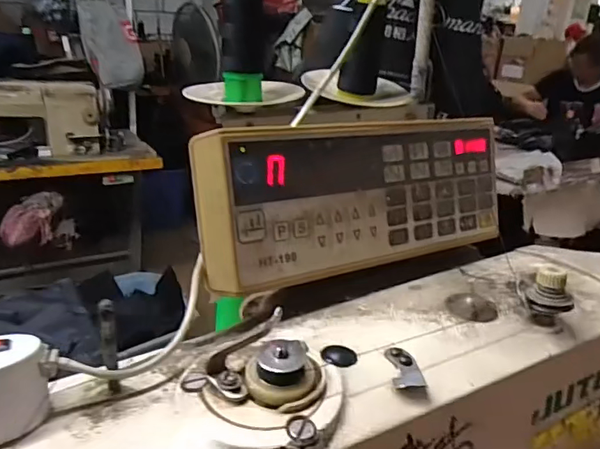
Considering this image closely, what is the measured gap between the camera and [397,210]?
0.312 metres

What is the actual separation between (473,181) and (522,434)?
0.166m

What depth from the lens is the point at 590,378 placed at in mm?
281

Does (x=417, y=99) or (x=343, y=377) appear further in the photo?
(x=417, y=99)

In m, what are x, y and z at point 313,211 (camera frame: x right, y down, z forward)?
(0.007, -0.007, 0.279)

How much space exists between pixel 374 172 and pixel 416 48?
0.352m

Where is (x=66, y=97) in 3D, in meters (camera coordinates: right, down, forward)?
(-0.678, -0.367, 1.435)

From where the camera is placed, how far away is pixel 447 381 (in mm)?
227

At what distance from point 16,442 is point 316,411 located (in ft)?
0.361

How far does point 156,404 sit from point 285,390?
52mm

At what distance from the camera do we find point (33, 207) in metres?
1.412

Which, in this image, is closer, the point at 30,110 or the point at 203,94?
the point at 203,94

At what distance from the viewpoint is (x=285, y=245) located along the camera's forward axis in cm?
27.2

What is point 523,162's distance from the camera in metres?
1.513

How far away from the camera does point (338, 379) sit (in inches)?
8.44

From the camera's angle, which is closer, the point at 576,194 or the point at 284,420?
the point at 284,420

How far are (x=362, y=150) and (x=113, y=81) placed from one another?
4.837 ft

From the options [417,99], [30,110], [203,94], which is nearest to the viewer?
[203,94]

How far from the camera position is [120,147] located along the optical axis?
5.192ft

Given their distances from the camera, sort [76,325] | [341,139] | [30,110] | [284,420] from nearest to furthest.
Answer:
[284,420] < [341,139] < [76,325] < [30,110]

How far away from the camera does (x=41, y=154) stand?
57.56 inches

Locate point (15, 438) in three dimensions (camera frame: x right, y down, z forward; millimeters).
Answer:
(-102, 77, 178)

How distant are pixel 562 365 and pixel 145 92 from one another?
267.2 cm
